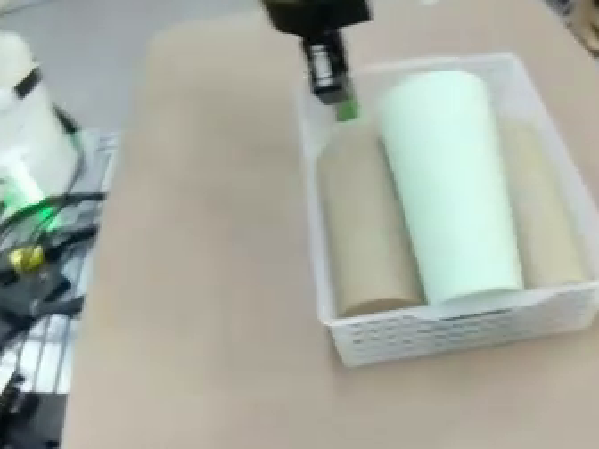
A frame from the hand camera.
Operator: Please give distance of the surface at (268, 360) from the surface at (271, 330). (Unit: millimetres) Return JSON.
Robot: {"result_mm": 29}
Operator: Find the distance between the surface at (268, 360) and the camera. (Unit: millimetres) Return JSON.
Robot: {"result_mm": 486}
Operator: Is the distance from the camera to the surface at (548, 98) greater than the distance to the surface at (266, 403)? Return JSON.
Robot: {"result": true}
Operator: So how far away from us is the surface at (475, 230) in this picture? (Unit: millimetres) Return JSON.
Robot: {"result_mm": 400}
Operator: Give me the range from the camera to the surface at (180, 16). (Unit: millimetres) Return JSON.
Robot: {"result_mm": 2923}
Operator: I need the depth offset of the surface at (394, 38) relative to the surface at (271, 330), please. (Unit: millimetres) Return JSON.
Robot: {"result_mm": 328}
